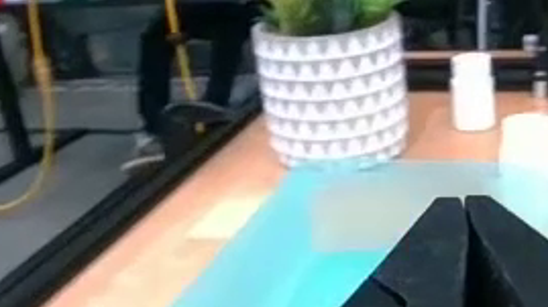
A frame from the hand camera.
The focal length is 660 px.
the spot at pixel 88,35 or the spot at pixel 339,247 nearer to camera The spot at pixel 339,247, it seems.
how far past the spot at pixel 544,82 is the spot at pixel 31,9, depth-wise
Answer in m. The spot at pixel 31,9 is farther by 1.60 metres.
Need depth of the spot at pixel 53,181 from the camera. Answer in m. Close to 2.80 metres.
The spot at pixel 94,135 is how far from the camera in m? Around 3.26 metres.
I'd like to know the distance between the spot at pixel 15,206 and the spot at pixel 88,35. Answer in m. Somewhere around 1.35 metres.
Find the distance between the spot at pixel 15,206 and the camera. Answer in m. 2.64 metres, roughly.
